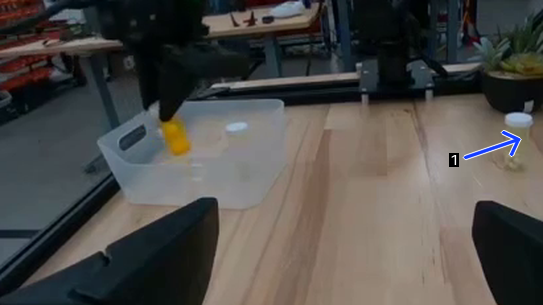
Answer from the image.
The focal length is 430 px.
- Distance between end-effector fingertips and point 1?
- 414 mm
